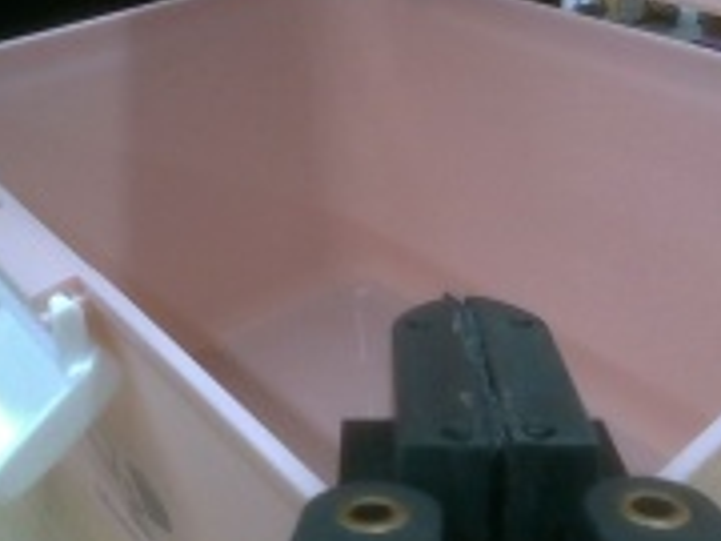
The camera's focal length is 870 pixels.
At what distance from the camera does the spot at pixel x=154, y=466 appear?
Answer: 167 mm, roughly.
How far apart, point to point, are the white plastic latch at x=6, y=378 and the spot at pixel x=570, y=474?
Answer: Best guess: 109 mm.
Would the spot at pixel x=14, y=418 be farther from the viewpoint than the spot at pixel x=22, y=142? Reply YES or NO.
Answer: NO.
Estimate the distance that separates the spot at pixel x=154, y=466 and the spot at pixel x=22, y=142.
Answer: Somewhere around 127 mm.
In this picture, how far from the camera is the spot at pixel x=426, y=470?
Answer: Roughly 79 mm from the viewpoint.
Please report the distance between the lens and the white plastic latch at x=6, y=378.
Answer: The white plastic latch at x=6, y=378 sits about 152 mm away.
